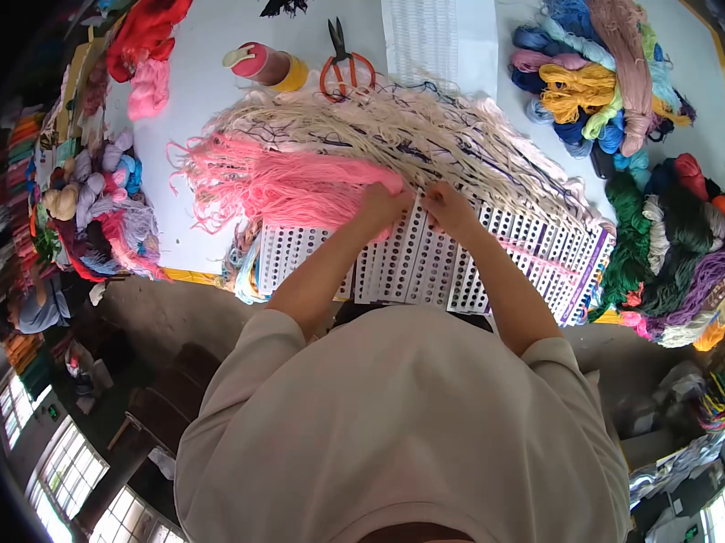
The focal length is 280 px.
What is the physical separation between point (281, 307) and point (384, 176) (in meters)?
0.280

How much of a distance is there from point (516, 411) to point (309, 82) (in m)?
0.637

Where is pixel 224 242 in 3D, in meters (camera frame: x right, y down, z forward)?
(-0.379, -0.082, 0.694)

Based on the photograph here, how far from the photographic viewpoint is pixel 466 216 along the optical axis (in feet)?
1.336

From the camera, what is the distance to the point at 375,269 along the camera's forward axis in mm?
536

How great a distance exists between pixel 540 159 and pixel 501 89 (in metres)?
0.167

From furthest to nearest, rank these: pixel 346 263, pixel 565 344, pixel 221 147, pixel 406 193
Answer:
pixel 221 147 > pixel 406 193 > pixel 346 263 > pixel 565 344

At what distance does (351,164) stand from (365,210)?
135mm

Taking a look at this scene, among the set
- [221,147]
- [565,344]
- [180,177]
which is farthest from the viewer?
[180,177]

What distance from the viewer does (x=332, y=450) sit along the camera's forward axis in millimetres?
170

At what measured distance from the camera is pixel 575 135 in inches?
14.42

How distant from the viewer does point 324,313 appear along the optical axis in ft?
1.296

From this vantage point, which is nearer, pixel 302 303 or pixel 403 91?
pixel 302 303

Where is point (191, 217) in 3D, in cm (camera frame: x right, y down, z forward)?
(-49.5, -15.8, 68.0)

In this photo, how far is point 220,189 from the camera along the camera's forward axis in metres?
0.618

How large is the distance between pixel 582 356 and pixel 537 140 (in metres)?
1.703

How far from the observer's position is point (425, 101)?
0.438 m

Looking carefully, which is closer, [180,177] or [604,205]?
[604,205]

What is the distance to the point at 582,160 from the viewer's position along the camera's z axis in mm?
410

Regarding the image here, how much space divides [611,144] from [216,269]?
3.364 ft

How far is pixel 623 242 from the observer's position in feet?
1.408

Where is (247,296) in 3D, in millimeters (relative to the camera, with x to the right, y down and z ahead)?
(-298, 61, 674)

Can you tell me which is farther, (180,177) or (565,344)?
(180,177)
